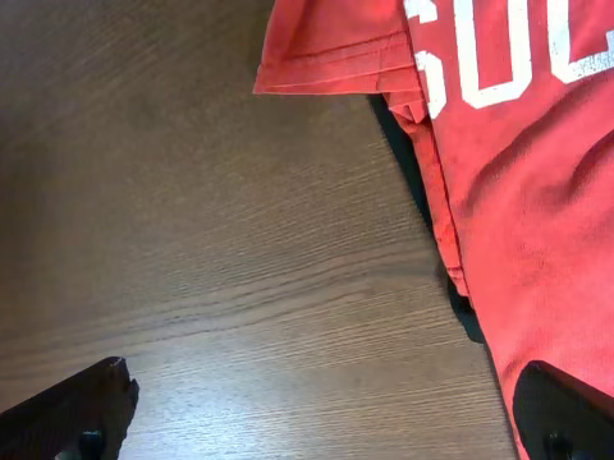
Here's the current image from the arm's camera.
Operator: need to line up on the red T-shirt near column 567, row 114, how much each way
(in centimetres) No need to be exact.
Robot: right by 10 centimeters, up by 4 centimeters
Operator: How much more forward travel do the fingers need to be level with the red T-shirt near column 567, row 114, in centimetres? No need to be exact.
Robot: approx. 10 centimeters
